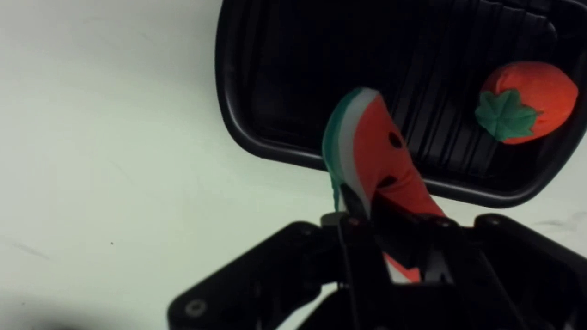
How far from the camera would you say the spot at column 21, row 259 is? Answer: approx. 284 millimeters
So how far away from us is the watermelon slice at column 379, row 141 in this picture? Answer: approx. 167 millimeters
Which of the spot at column 540, row 251 and the toy strawberry at column 543, row 102 is at the front, depth-wise? Answer: the spot at column 540, row 251
Checking: how far is the tray at column 275, row 153 from my camera right now? Answer: approx. 235 millimeters
